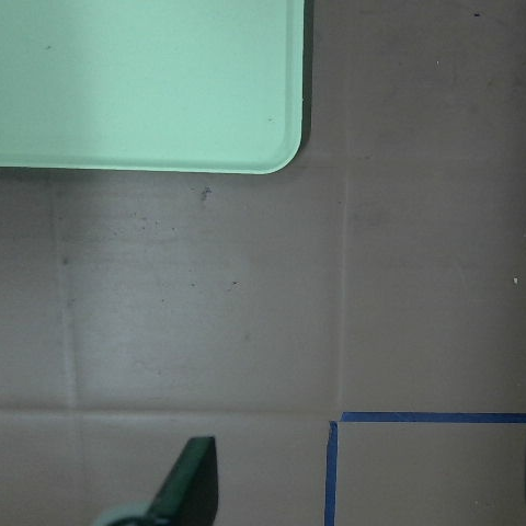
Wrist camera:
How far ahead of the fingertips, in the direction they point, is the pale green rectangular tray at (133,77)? About 27.1 cm
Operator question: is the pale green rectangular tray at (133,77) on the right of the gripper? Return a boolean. False
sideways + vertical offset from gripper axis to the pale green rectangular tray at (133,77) 17.5 cm left; 18.3 cm up
